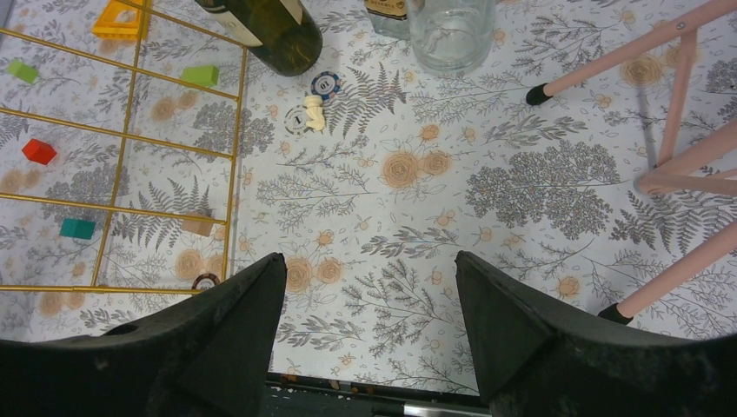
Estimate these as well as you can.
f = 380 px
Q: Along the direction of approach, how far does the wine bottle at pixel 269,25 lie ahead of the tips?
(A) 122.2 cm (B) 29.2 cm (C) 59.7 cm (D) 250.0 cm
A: B
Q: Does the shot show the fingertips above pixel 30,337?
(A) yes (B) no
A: A
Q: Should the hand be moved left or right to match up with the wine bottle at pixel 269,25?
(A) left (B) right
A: A
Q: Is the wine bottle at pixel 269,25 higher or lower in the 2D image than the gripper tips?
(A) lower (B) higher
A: B
